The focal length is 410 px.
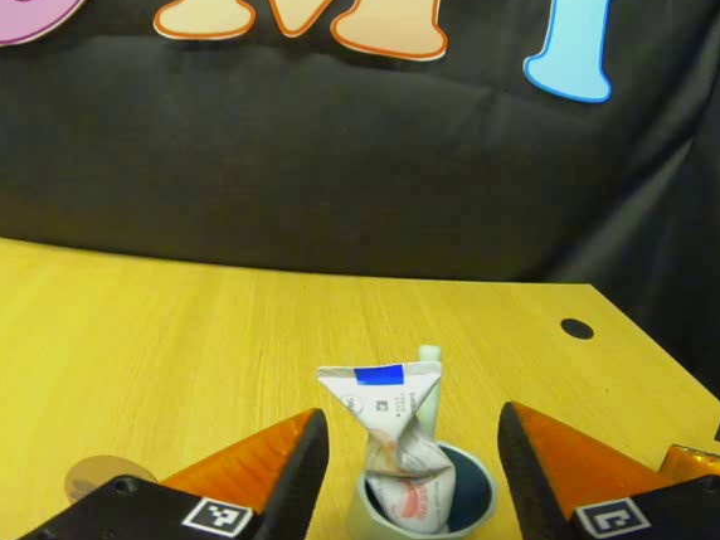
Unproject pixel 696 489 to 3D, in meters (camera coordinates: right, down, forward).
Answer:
(0.074, 0.062, 0.055)

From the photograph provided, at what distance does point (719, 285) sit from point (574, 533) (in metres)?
0.811

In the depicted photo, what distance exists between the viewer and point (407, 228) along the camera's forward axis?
23.01 inches

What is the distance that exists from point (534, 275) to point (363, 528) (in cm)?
63.3

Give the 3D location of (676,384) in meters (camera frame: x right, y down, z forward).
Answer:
(0.458, 0.208, 0.442)

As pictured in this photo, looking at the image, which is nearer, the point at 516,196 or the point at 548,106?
the point at 548,106

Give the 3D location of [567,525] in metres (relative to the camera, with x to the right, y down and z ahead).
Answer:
(0.042, 0.067, 0.064)

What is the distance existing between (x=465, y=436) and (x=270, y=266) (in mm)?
376

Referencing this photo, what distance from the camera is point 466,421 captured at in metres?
0.376

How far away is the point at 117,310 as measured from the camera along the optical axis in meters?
0.426

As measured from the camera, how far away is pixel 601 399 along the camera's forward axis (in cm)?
41.2

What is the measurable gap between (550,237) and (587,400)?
1.179ft

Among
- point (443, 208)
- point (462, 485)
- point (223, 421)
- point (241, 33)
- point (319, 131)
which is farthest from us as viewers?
point (443, 208)

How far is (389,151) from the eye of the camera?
50.5cm

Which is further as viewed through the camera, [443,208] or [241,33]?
[443,208]

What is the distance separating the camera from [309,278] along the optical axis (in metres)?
0.582

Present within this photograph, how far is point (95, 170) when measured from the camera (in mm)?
439

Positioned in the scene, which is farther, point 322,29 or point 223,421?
point 322,29

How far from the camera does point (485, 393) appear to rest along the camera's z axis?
41.7 cm

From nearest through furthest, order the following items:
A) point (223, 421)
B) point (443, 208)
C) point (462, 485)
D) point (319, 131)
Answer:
point (462, 485) → point (223, 421) → point (319, 131) → point (443, 208)

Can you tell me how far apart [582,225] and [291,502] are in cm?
72.5

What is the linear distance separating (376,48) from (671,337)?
2.764ft

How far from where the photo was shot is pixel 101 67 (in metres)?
0.358
